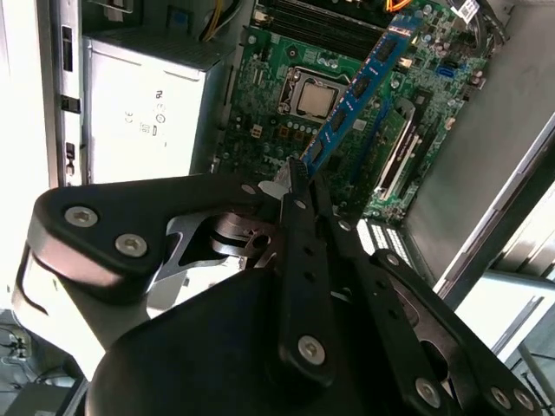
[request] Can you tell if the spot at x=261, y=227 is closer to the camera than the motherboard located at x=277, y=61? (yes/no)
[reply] Yes.
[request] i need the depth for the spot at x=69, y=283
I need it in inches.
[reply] 2.9
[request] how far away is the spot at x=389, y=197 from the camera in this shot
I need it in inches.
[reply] 17.0
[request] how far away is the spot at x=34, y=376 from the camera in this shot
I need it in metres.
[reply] 2.126
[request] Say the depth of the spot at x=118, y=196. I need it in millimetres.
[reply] 86
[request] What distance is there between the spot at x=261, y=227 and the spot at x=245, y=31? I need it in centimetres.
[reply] 29.7
